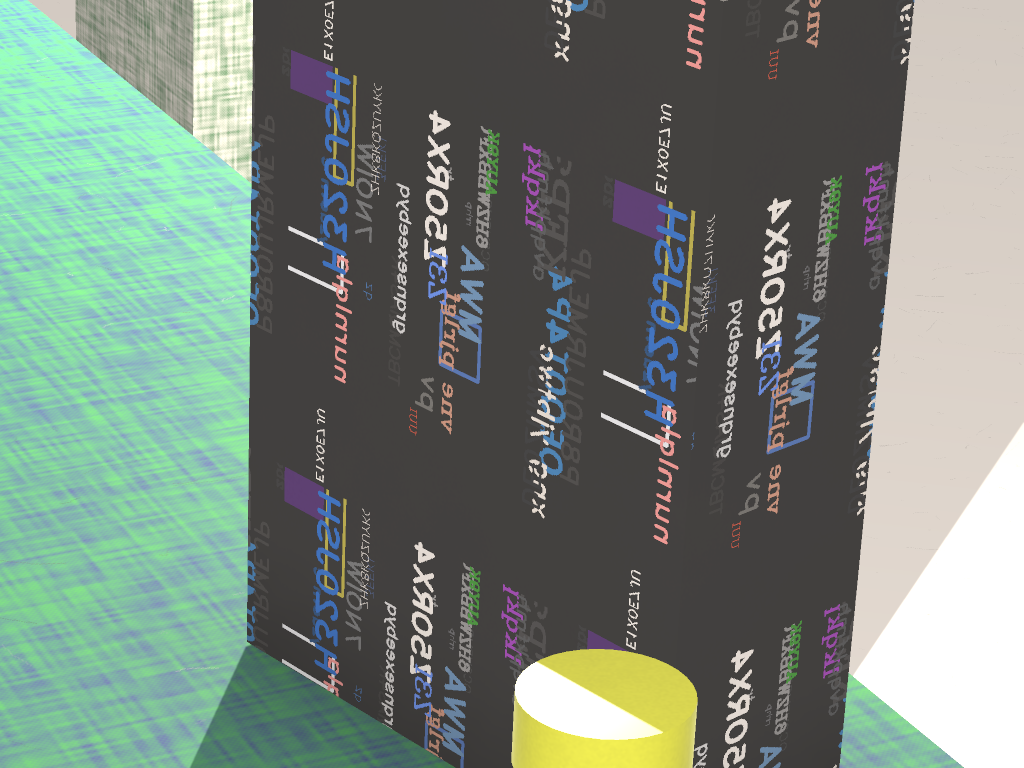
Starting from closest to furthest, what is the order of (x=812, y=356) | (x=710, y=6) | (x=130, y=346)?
(x=710, y=6), (x=812, y=356), (x=130, y=346)

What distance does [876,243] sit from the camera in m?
0.69

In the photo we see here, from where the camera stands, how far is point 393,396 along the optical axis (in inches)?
29.26

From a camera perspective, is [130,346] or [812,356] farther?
[130,346]

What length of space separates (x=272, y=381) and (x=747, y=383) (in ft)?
0.49

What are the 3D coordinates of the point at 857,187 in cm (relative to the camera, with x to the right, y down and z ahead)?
(7.5, -4.2, 68.1)

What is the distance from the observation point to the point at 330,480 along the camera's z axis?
2.526 ft

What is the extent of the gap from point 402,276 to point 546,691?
22.8 centimetres

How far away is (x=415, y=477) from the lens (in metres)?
0.74

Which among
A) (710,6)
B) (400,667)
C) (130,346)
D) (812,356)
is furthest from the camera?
(130,346)

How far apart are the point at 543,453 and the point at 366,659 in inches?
3.83

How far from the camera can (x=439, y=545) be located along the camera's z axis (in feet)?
2.44

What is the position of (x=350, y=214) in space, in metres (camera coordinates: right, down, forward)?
(-0.038, -0.040, 0.738)

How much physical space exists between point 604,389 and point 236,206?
0.44m

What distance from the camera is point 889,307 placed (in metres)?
3.18

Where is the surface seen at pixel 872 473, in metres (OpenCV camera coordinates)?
(0.322, 0.080, 2.820)

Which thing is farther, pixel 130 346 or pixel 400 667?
pixel 130 346

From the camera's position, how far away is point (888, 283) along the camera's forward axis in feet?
10.63

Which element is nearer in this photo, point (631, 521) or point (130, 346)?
point (631, 521)

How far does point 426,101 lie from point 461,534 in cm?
10.3

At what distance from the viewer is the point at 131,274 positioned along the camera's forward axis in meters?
1.04

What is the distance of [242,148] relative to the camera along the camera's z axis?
6.582 ft

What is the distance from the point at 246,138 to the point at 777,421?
4.413 ft
